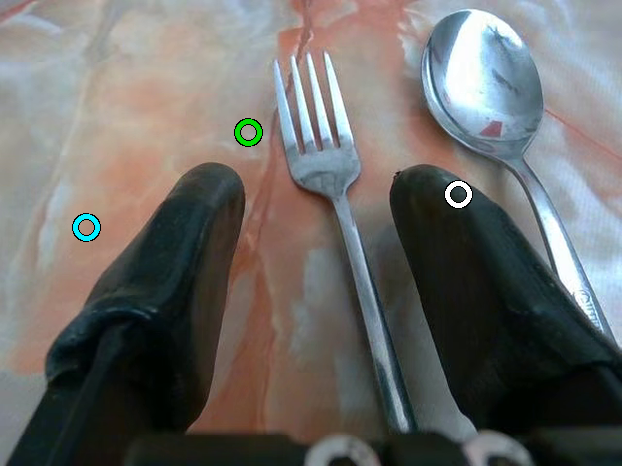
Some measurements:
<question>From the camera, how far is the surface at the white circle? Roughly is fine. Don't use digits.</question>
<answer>Seventy-six millimetres</answer>
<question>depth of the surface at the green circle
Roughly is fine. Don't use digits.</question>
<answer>One hundred thirty-five millimetres</answer>
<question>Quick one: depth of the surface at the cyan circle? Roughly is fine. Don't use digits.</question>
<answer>One hundred eighteen millimetres</answer>
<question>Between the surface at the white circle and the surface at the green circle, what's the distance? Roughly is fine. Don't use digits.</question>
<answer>Eighty-two millimetres</answer>
